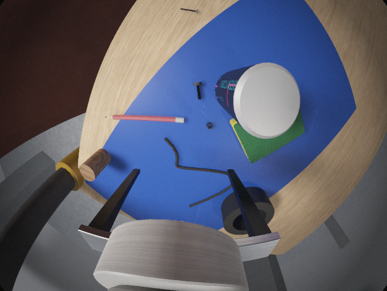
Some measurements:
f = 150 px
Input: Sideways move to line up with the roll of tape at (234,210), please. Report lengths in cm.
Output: right 9.0 cm
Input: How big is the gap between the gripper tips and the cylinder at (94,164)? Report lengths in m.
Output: 0.167 m
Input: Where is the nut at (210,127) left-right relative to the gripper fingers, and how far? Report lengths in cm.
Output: right 4.0 cm
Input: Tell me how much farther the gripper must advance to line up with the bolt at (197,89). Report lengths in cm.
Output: 7.9 cm
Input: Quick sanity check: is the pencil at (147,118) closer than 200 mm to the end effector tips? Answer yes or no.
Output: yes
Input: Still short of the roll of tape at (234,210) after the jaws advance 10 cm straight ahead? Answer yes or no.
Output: no
